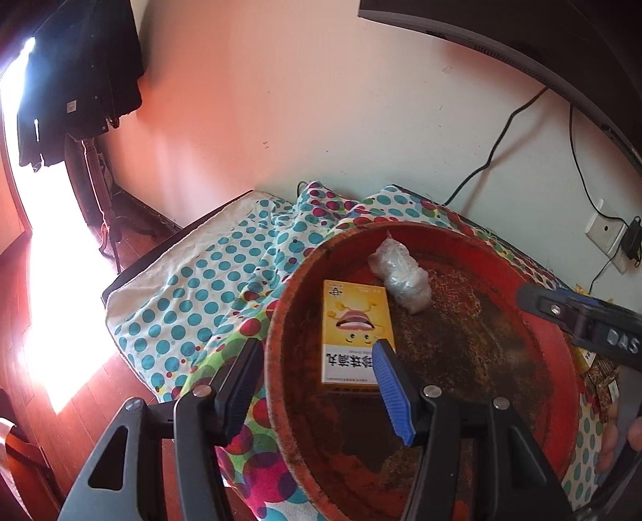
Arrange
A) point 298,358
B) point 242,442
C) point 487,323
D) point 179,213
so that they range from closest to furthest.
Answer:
point 242,442 → point 298,358 → point 487,323 → point 179,213

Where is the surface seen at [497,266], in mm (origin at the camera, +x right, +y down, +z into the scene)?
(233, -14, 256)

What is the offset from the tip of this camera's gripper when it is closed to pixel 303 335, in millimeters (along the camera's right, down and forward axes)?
(-10, 9, 48)

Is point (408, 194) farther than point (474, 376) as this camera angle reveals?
Yes

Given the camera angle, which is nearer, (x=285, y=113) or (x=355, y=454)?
(x=355, y=454)

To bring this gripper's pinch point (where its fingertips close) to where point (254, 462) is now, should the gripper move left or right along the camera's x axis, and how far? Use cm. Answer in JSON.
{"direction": "left", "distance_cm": 3.9}

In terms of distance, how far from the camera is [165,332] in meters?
0.325

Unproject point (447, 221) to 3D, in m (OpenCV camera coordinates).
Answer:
(0.220, -0.095, 0.367)

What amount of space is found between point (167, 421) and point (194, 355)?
0.288 meters

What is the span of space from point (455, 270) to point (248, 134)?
585 mm

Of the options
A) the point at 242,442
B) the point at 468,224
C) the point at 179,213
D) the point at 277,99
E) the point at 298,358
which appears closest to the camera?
the point at 242,442

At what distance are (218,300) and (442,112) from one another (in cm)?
50.7

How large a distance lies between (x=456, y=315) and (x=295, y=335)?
17.4 centimetres

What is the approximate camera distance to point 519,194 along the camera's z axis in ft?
1.037

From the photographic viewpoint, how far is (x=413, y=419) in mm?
62

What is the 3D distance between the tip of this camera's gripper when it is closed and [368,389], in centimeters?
5.3

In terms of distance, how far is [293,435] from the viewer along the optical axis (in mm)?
108

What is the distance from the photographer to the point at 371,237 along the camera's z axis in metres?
0.246

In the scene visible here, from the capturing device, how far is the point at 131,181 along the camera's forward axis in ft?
3.796

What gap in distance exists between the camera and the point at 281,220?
46.4 centimetres

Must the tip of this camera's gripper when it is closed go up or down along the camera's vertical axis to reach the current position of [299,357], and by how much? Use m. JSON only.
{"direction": "down", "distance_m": 0.023}

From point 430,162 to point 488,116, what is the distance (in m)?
0.150

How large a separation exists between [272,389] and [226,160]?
716mm

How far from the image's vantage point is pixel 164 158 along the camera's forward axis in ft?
2.690

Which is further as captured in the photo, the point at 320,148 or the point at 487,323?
the point at 320,148

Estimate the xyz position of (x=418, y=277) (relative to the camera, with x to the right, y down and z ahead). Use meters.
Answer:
(0.091, 0.000, 0.209)

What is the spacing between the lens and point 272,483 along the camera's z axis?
4.40 inches
